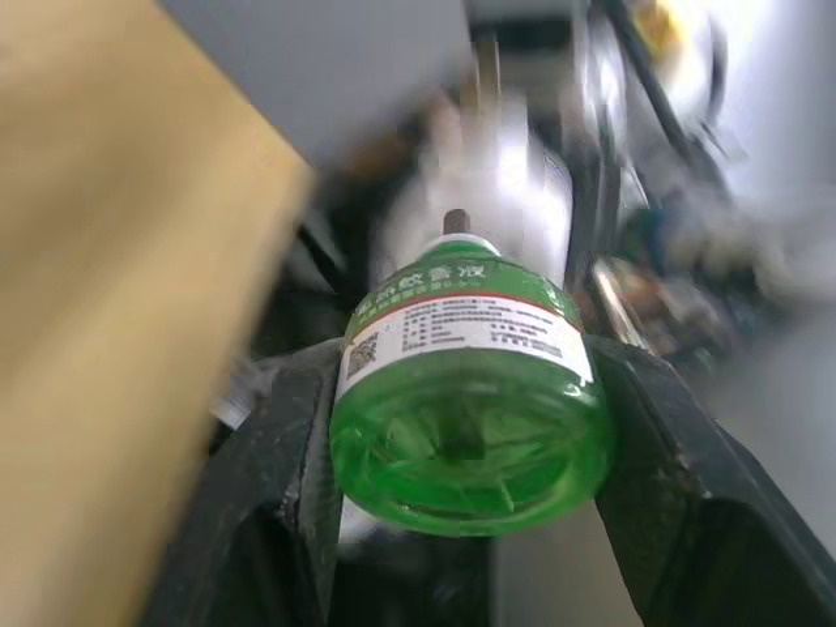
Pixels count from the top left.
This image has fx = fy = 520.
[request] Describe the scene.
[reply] Two black gripper fingers hold a small, translucent green bottle with a white label and a dark wick at the top. Behind it is a blurry clutter of objects against pale grey surfaces, with a tan, wood-coloured surface on the left.
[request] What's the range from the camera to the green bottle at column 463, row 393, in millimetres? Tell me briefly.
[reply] Looking through the camera, the green bottle at column 463, row 393 is about 67 mm away.
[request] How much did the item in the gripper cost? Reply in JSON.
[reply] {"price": null, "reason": "can't tell from the photo"}
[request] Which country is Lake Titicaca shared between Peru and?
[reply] Bolivia
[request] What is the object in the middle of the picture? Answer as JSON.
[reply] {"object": "green bottle of mosquito repellent liquid"}
